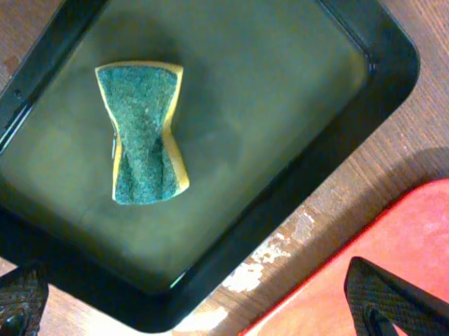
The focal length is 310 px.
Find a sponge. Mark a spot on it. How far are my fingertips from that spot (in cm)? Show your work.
Where the fingertips would meet: pixel (194, 276), depth ≈ 9.5 cm
Sponge: pixel (139, 84), depth ≈ 17.8 cm
Ahead = object depth - fingertip depth = 17.8 - 9.5 = 8.3 cm
Right of the fingertips ≈ -3.3 cm
Down from the fingertips ≈ -8.4 cm
Straight-line distance = sqrt(ahead^2 + right^2 + down^2) = sqrt(8.3^2 + (-3.3)^2 + (-8.4)^2) = 12.3 cm
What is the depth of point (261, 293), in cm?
28.4
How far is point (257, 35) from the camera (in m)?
0.20
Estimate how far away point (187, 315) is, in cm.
23.0
